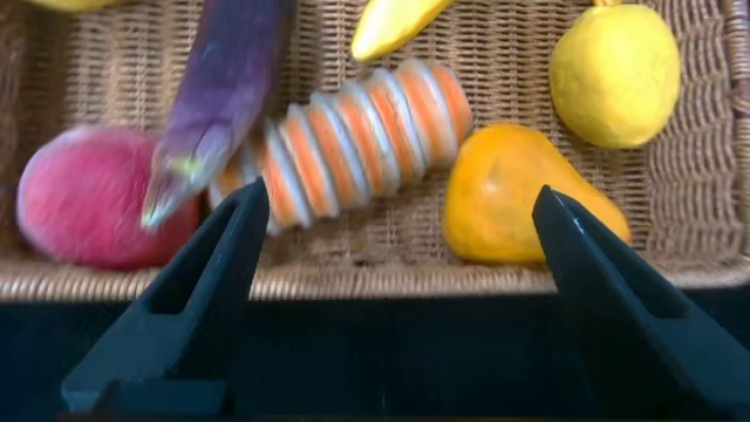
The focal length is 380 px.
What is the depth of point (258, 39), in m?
0.172
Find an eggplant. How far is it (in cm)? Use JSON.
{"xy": [223, 94], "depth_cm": 15.5}
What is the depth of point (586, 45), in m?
0.212
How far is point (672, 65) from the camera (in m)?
0.204
